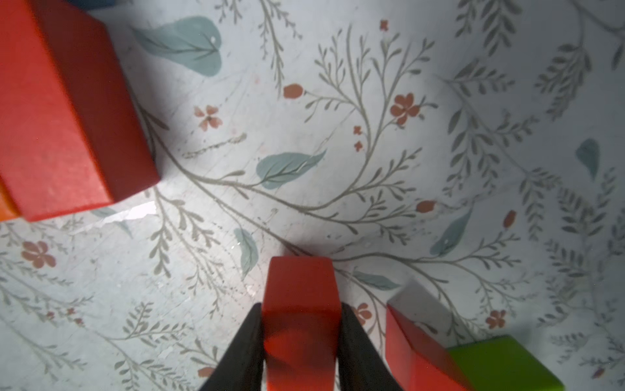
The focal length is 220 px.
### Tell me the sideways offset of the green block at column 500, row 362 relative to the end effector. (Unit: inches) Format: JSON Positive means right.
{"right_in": 4.5}

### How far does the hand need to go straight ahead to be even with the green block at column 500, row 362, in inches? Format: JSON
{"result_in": 0.4}

